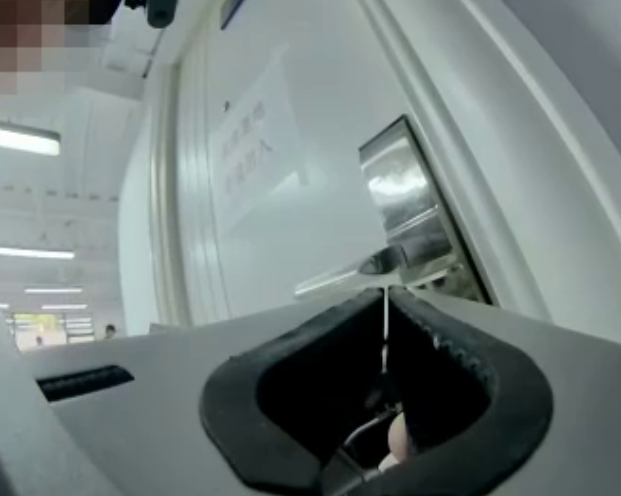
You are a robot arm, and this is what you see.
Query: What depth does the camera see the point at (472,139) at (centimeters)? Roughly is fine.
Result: 17 centimeters
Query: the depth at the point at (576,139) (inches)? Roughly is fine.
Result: 4 inches
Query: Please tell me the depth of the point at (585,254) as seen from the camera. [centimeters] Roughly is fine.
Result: 12 centimeters
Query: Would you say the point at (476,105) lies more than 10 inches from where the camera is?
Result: no
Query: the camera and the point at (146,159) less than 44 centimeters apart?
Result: no
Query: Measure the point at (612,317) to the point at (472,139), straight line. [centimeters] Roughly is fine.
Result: 15 centimeters
